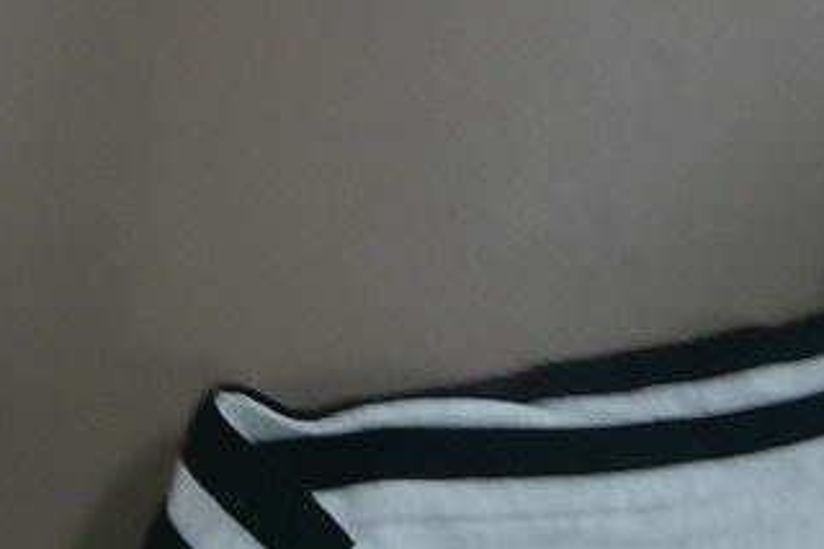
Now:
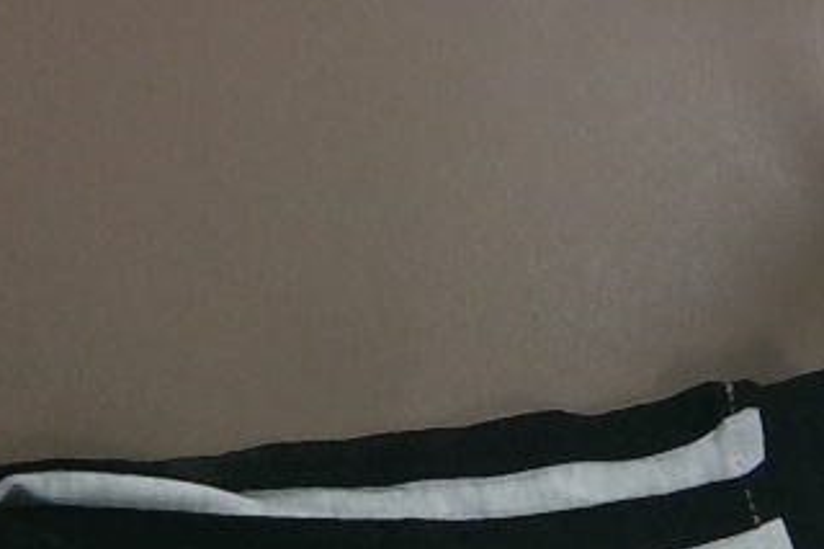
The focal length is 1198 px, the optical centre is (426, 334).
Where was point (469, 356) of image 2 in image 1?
[678, 281]
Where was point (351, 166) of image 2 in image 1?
[571, 122]
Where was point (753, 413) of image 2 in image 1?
out of view
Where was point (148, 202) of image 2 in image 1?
[423, 165]
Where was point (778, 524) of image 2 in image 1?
out of view
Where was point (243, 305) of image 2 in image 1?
[507, 249]
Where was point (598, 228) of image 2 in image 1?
[763, 164]
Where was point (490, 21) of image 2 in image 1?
out of view
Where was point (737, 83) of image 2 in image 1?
out of view
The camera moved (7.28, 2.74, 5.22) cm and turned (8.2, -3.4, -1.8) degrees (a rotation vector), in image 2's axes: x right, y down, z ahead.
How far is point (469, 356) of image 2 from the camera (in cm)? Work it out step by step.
Same point in image 1: (678, 281)
Lens distortion: small
Corrected for the turn = (678, 281) rotated by (-8.2, 3.4, 1.8) degrees = (754, 463)
Parallax in x = 754 - 469 = 285 px
Pixels from centre = 754 - 426 = 328 px
Depth = (focal length * move right - pixels from centre * move ahead) / parallax = (1198 * 7.28 - 328 * 5.22) / 285 = (8721.44 - 1712.16) / 285 = 7009.28 / 285 = 24.6 cm
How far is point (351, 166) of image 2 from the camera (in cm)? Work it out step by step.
Same point in image 1: (571, 122)
Lens distortion: small
Corrected for the turn = (571, 122) rotated by (-8.2, 3.4, 1.8) degrees = (645, 300)
Parallax in x = 645 - 351 = 294 px
Pixels from centre = 645 - 426 = 219 px
Depth = (focal length * move right - pixels from centre * move ahead) / parallax = (1198 * 7.28 - 219 * 5.22) / 294 = (8721.44 - 1143.18) / 294 = 7578.26 / 294 = 25.8 cm
